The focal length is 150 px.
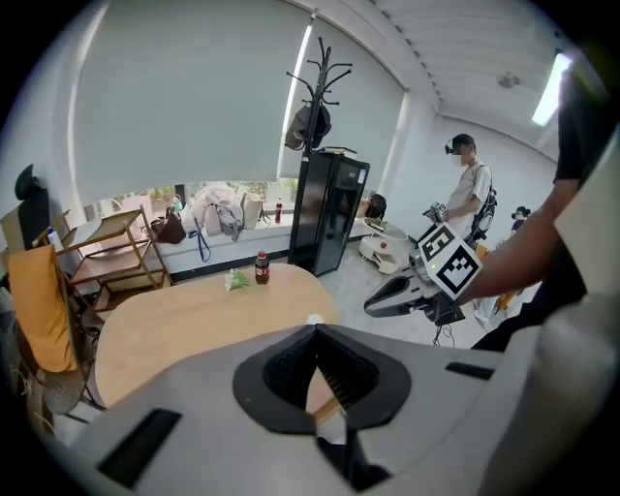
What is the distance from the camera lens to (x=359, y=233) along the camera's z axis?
2138mm

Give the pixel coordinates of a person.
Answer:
(472, 195)

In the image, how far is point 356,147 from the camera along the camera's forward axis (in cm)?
149.2

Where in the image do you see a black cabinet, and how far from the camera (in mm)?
[329, 208], 1009 mm

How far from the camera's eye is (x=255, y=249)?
1.31 metres

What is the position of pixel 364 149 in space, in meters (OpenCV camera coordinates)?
(0.657, -1.259, 1.576)

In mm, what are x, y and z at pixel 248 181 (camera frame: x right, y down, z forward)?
(-556, -590, 1145)

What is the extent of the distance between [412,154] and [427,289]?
270.4 cm

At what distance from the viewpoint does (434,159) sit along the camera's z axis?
1.80m

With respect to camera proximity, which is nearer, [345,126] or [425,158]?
[345,126]

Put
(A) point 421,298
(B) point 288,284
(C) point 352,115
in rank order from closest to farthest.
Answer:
(A) point 421,298 < (B) point 288,284 < (C) point 352,115

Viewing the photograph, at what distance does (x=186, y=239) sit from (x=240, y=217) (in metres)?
0.45

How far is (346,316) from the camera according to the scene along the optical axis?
1111mm

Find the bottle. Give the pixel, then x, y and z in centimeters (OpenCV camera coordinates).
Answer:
[260,268], at (-21.3, 7.9, 57.2)

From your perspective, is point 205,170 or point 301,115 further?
point 205,170

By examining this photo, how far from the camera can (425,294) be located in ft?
0.57

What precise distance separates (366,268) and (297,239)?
98.5cm

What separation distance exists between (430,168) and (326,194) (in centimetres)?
232.7

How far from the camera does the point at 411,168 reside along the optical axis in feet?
6.44

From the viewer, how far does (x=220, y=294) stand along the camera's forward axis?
0.53m
